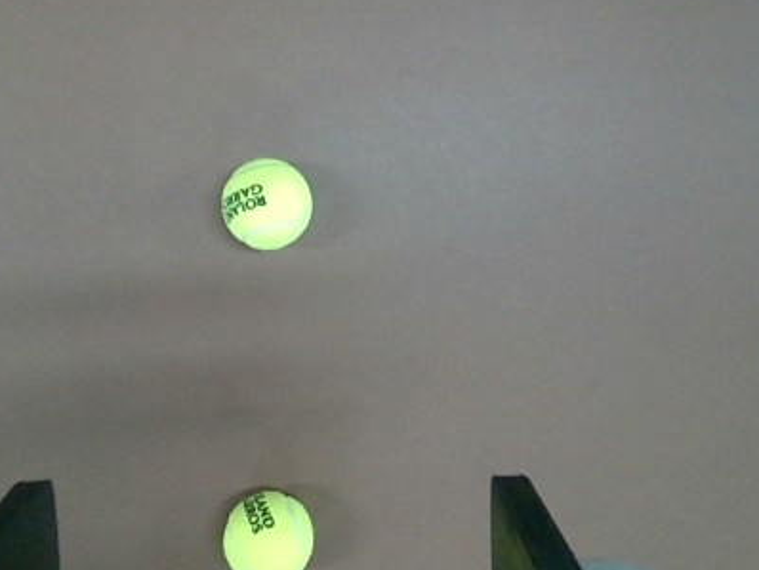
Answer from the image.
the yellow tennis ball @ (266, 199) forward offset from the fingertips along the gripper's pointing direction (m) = 0.367
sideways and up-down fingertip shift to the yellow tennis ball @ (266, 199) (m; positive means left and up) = 0.026, 0.034
